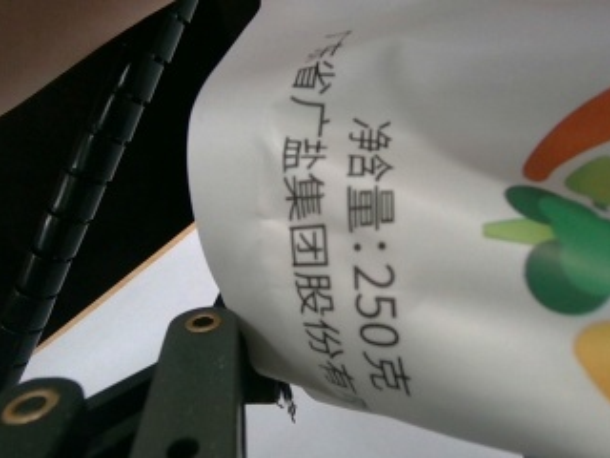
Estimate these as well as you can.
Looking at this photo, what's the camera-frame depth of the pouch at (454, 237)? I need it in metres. Depth: 0.059 m.
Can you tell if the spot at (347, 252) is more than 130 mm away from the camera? No
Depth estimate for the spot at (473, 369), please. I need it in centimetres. The camera is 5.9 cm from the spot at (473, 369).
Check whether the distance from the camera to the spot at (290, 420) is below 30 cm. Yes
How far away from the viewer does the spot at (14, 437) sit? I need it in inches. Looks like 2.3 in.
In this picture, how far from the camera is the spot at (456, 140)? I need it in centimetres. It's roughly 6.4 cm from the lens.
